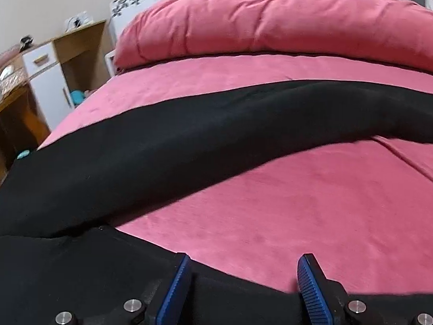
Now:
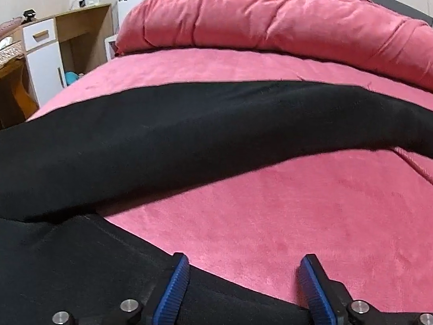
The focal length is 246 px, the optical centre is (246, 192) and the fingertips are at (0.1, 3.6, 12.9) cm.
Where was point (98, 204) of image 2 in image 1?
[109, 216]
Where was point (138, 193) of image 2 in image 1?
[142, 203]
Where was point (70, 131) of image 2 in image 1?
[80, 156]
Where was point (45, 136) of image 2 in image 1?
[57, 161]
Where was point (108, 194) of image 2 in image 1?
[117, 207]
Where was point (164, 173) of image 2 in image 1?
[160, 186]
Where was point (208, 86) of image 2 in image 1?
[200, 98]
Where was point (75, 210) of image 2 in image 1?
[89, 224]
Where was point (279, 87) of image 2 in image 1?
[263, 92]
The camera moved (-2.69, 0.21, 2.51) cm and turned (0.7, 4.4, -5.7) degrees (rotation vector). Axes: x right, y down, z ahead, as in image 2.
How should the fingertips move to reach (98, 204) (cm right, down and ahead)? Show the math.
Match in image 1: (109, 216)
Lens distortion: noticeable, but triangulation still works here
Corrected for the turn = (109, 216) rotated by (-0.7, -4.4, 5.7) degrees = (81, 205)
Disparity in x = 81 - 98 = -17 px
Pixels from centre = 81 - 246 = -165 px
Depth = (focal length * move right - pixels from centre * move ahead) / disparity = (246 * (-2.69) - (-165) * 2.51) / (-17) = (-661.74 - (-414.15)) / (-17) = -247.59 / (-17) = 14.6 cm
Right of the camera ~ -10.1 cm
Down from the camera ~ 0.8 cm
From the fingertips = (right, down, depth) - fingertips = (-10.1, 0.8, 14.6) - (0.1, 3.6, 12.9) = (-10.2, -2.8, 1.7) cm
Between the fingers? no
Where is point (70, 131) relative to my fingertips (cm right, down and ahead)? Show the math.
Match in image 1: (80, 156)
Lens distortion: too large to triangulate
Depth ~ 20.1 cm
Right of the camera ~ -18.2 cm
Down from the camera ~ -6.3 cm
From the fingertips = (right, down, depth) - fingertips = (-18.2, -6.3, 20.1) - (0.1, 3.6, 12.9) = (-18.3, -9.9, 7.2) cm
Between the fingers? no
